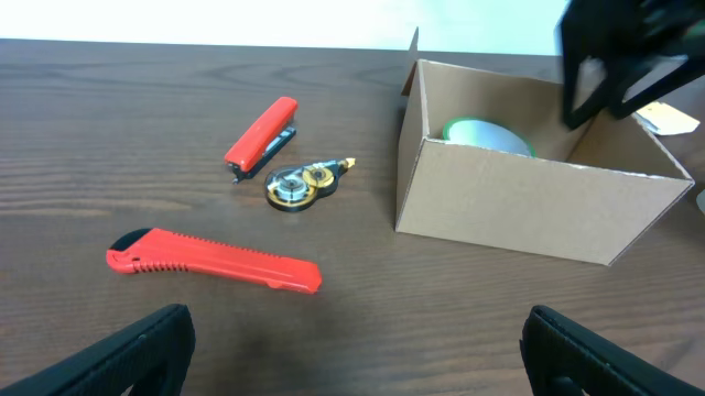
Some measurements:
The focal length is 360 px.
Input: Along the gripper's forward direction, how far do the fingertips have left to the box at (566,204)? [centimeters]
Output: 16.1 cm from the fingertips.
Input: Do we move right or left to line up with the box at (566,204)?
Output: Right, that's it.
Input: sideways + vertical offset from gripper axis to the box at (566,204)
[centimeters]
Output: You'd move 15.5 cm to the right and 4.5 cm down.
